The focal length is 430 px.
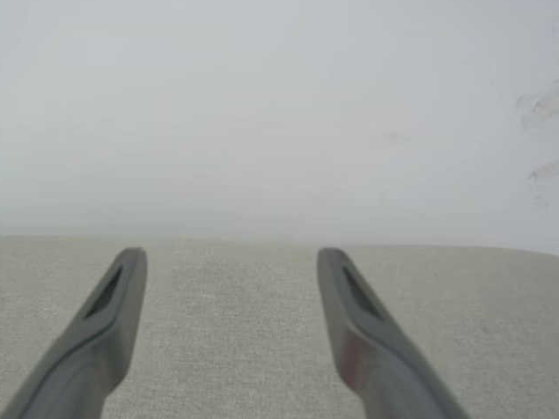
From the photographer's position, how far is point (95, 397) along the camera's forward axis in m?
0.068

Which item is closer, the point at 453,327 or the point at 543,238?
the point at 453,327

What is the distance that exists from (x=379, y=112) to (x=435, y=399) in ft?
1.839

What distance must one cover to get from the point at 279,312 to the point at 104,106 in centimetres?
41.3

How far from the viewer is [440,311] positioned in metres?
0.379

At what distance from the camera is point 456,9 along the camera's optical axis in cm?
54.4

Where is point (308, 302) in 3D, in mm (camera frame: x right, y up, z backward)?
(25, -82, -383)

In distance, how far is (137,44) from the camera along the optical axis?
0.560 metres

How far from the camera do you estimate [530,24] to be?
1.805 ft

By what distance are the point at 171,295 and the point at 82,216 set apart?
0.376 m

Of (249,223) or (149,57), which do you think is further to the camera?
(249,223)

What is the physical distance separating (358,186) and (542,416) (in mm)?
399

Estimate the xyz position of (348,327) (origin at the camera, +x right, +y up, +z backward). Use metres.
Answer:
(0.013, -0.023, -0.084)

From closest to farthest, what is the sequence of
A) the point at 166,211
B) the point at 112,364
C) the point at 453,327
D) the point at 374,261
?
1. the point at 112,364
2. the point at 453,327
3. the point at 374,261
4. the point at 166,211

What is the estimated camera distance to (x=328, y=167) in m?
0.633

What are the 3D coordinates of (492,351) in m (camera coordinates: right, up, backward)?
(0.161, -0.109, -0.340)

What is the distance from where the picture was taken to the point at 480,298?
40.1cm

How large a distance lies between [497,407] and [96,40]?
23.21 inches

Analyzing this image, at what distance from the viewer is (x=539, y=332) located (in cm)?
36.5

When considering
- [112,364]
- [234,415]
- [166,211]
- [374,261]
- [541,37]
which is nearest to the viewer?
[112,364]

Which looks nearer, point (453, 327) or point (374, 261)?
point (453, 327)

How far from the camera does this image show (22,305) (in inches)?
14.32

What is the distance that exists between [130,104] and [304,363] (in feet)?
1.463
